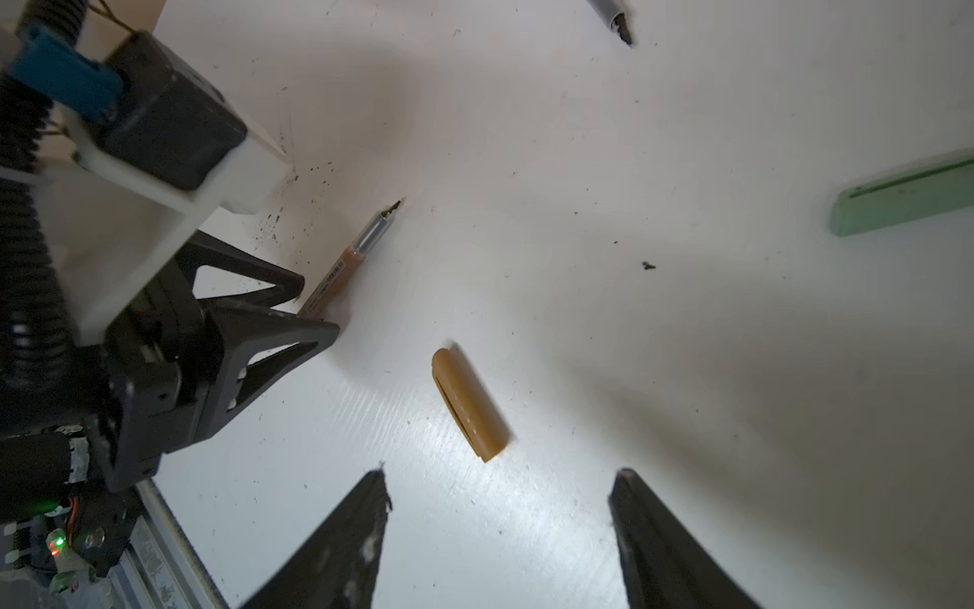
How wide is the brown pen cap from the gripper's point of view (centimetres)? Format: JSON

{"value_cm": 2.0}

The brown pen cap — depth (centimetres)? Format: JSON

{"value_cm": 17.1}

